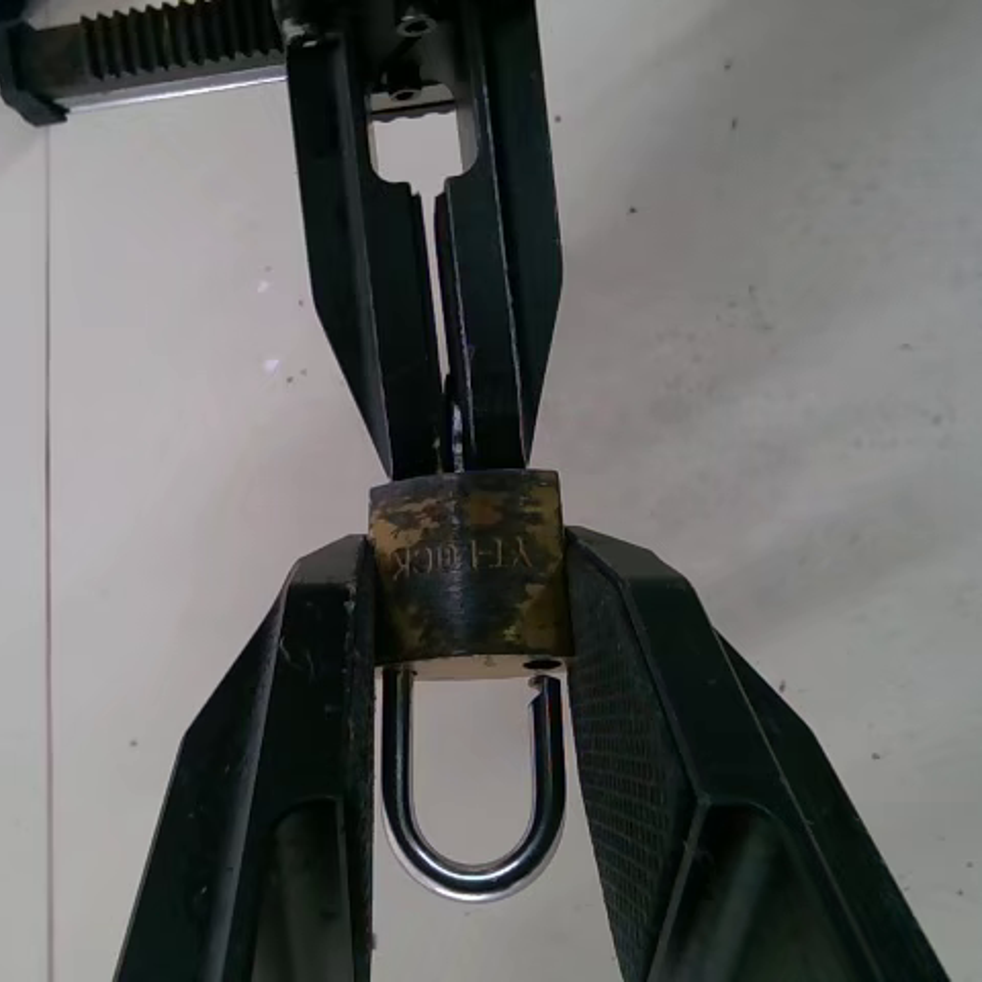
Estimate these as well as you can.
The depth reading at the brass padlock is 3.4in.
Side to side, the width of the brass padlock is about 0.8in.
